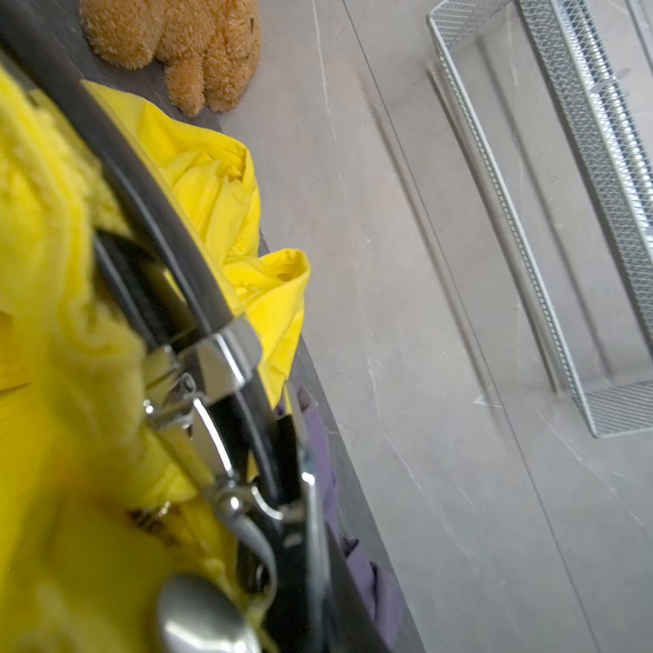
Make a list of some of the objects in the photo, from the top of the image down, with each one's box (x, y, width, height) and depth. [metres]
1. brown teddy bear: [81, 0, 180, 117], 0.464 m
2. purple cloth: [297, 387, 108, 260], 0.392 m

